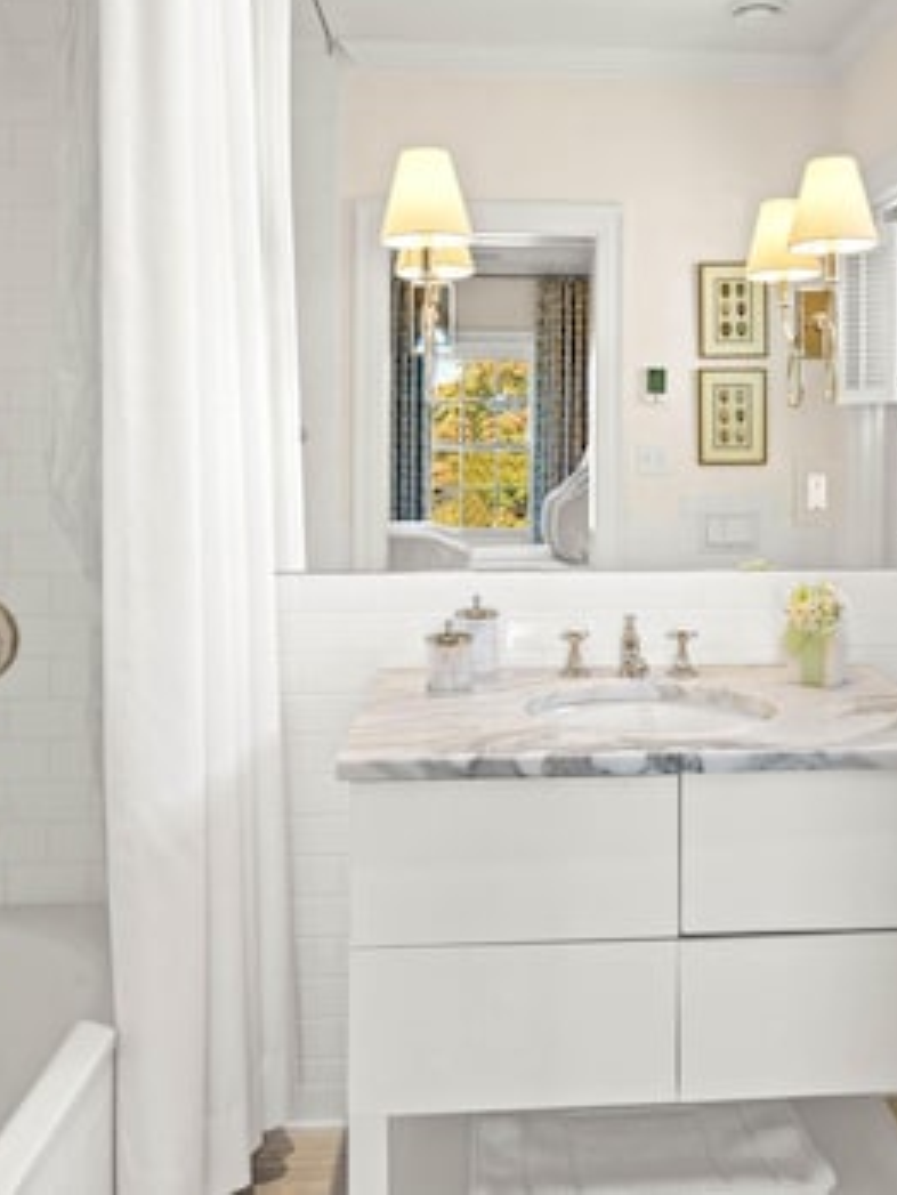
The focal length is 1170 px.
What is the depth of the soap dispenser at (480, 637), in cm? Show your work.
Edge pixels: (469, 597), (496, 676)
Real size ~ 15.3 cm
Size in pixels = sqrt((496 - 469)**2 + (676 - 597)**2) = 83 px
Depth = focal length * real size / size in pixels = 1170 * 15.3 / 83 = 215.7 cm
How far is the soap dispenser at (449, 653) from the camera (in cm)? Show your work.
Edge pixels: (449, 621), (449, 694)
Real size ~ 12.9 cm
Size in pixels = 694 - 621 = 73 px
Depth = focal length * real size / size in pixels = 1170 * 12.9 / 73 = 206.8 cm
